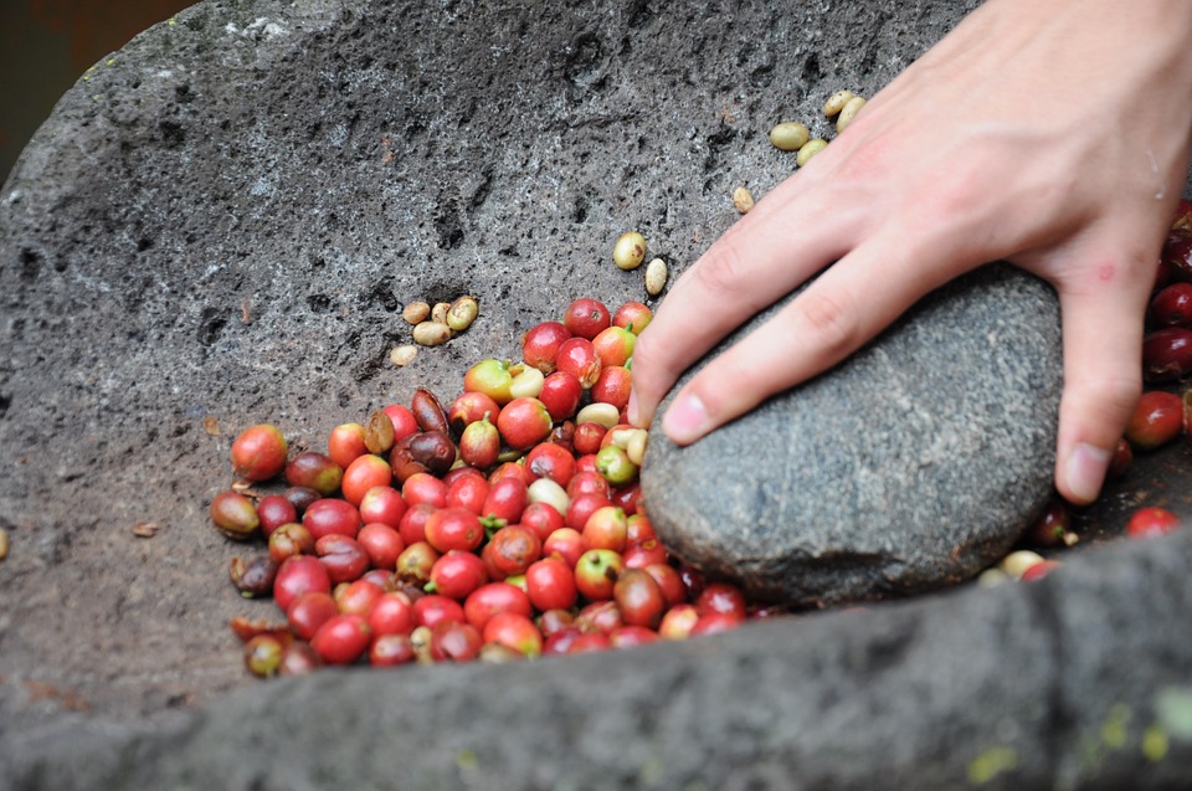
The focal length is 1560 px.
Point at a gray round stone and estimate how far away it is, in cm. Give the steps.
Position in the image: (880, 455)
Endpoints: (679, 555), (1059, 361)
Apparent span = √((1059 - 679)² + (555 - 361)²) = 427 px
True span ≈ 11.5 cm
Depth = focal length × true span / apparent span = 1560 × 11.5 / 427 = 42.0 cm
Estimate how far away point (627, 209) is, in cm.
57.3
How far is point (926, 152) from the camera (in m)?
0.43
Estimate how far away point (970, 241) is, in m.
0.42
